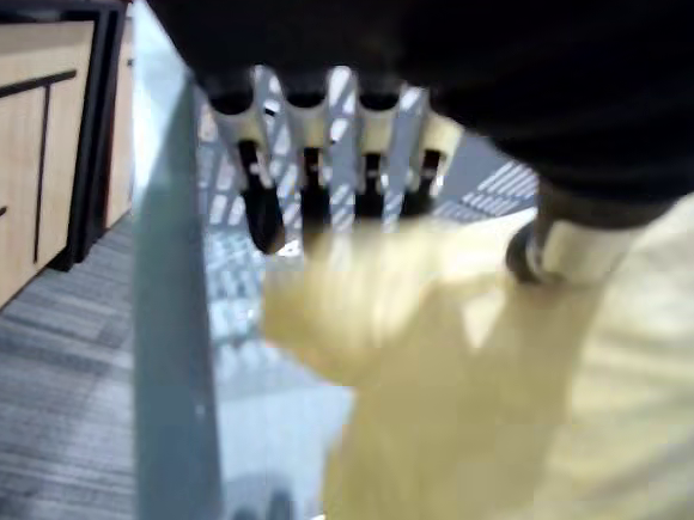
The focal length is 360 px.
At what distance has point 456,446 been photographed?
0.100 meters

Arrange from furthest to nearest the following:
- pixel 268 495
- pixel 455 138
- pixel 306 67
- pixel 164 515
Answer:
pixel 268 495
pixel 455 138
pixel 164 515
pixel 306 67

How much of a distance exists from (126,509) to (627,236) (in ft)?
1.777

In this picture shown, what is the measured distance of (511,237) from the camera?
4.29 inches

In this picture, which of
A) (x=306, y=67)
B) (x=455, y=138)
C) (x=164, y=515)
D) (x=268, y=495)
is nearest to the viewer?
(x=306, y=67)

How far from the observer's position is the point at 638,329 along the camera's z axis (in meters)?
0.089

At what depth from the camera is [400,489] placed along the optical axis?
10.3 cm

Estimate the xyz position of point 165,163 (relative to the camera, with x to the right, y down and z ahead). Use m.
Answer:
(-0.059, -0.032, 0.119)

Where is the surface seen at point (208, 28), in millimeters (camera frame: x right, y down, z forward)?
(-23, -39, 61)

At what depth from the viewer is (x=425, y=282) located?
115 mm

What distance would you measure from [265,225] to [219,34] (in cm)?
7.4

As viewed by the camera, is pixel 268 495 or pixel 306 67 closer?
pixel 306 67

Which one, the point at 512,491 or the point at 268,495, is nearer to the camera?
the point at 512,491

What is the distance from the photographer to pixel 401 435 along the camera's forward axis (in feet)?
0.348

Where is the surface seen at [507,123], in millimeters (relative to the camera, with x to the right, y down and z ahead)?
(26, -22, 58)

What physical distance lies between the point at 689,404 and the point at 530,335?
3.8 centimetres

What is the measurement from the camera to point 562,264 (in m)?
0.087

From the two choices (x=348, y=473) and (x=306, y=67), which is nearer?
(x=306, y=67)

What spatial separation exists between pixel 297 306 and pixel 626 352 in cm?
9.5

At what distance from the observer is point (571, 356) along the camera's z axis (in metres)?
0.090

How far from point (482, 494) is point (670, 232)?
8.6cm

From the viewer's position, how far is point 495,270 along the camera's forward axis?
0.107 metres
